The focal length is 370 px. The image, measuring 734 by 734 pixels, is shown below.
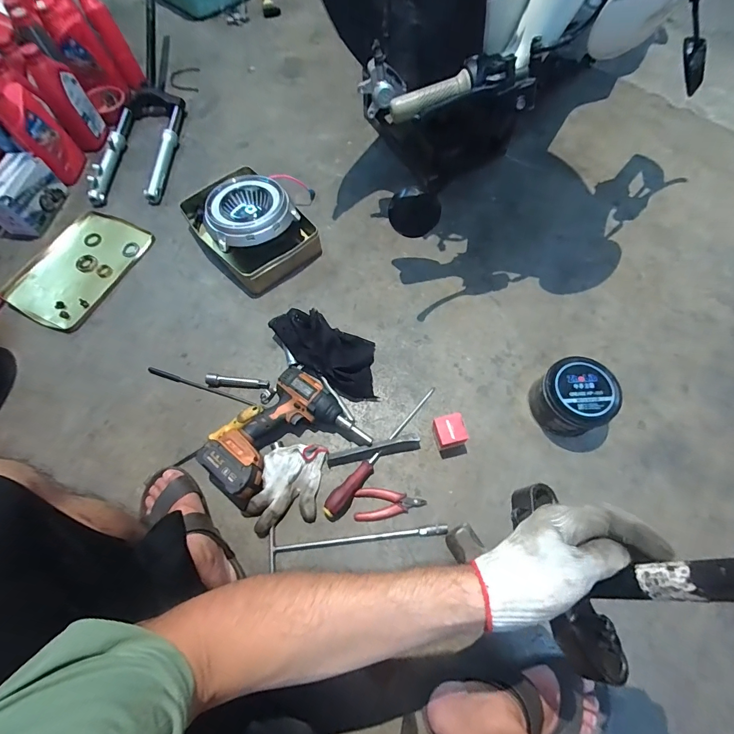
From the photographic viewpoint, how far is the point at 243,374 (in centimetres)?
80.4

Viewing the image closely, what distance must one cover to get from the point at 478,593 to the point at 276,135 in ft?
4.10

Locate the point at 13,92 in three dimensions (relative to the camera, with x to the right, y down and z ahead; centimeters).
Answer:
(-84.7, -65.8, 89.6)

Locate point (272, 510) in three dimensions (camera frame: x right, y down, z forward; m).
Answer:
(-0.163, 0.248, 0.647)

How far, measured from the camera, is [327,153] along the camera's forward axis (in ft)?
3.43

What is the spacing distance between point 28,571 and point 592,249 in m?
1.10

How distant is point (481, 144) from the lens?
3.202 ft

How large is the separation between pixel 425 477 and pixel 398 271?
18.67 inches

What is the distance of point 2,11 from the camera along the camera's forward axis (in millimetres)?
1073

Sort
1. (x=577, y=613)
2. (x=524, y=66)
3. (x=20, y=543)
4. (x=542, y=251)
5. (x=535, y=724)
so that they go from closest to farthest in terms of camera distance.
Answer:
(x=20, y=543) < (x=577, y=613) < (x=535, y=724) < (x=524, y=66) < (x=542, y=251)

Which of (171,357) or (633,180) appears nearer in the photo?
(171,357)

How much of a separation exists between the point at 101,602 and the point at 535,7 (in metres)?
0.88

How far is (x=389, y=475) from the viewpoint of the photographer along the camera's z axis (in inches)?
27.09

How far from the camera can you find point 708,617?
58.8 centimetres

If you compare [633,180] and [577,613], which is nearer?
[577,613]

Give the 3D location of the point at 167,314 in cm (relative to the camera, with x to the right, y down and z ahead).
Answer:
(-44.8, -11.7, 84.1)

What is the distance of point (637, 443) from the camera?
28.07 inches

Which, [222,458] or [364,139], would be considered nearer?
[222,458]

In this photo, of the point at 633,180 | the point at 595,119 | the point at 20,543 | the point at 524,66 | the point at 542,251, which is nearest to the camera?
the point at 20,543

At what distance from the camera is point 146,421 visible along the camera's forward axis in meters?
0.75

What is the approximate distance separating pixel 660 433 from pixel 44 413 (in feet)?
3.94

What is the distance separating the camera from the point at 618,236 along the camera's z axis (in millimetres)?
914

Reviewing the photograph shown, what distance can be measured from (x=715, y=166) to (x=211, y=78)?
1.55 m
